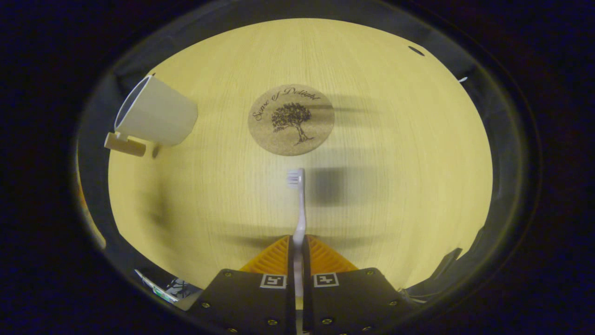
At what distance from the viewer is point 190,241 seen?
15.5cm

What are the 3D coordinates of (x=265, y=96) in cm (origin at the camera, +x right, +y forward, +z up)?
(-4.1, 16.0, 10.6)

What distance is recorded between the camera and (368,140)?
0.496 ft

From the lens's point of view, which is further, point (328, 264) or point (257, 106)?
point (257, 106)

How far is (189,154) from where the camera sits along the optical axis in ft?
0.53

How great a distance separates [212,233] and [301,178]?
0.466ft

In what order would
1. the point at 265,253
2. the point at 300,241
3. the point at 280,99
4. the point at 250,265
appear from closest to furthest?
the point at 250,265 < the point at 265,253 < the point at 300,241 < the point at 280,99

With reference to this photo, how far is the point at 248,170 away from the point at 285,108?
90 millimetres

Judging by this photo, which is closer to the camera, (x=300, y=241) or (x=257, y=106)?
(x=300, y=241)

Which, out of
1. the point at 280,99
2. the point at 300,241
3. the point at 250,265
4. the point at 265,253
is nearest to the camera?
the point at 250,265

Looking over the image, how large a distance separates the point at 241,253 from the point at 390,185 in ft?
0.66

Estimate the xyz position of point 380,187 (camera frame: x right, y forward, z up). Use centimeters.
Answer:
(9.2, 14.6, -2.1)

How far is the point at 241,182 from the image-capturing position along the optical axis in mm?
156

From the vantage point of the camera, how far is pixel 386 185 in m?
0.15

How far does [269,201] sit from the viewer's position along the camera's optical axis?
6.00 inches

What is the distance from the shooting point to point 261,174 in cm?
15.5

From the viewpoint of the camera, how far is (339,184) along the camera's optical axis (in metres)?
0.15

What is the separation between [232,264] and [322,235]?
0.13 m

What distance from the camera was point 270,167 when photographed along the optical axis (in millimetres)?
155

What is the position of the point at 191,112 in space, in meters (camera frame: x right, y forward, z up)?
(-0.146, 0.149, 0.090)

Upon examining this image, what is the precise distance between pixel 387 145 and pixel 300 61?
0.18 metres

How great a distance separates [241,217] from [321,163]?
113 mm

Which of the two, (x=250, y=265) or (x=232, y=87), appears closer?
(x=250, y=265)
